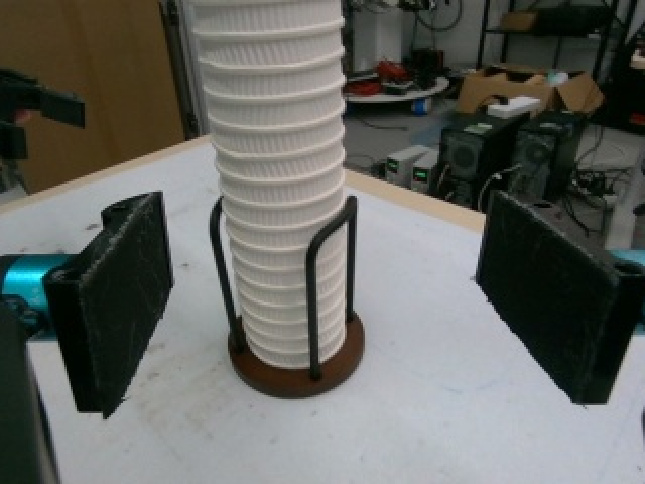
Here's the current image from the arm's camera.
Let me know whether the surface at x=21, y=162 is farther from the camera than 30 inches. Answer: yes
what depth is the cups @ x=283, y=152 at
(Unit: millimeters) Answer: 225 millimeters
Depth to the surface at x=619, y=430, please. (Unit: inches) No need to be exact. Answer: 11 inches
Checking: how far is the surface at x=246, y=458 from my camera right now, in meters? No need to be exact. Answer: 0.27 meters
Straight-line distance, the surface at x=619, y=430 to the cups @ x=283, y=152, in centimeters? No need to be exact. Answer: 27 centimeters
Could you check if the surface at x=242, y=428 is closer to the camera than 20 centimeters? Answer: no
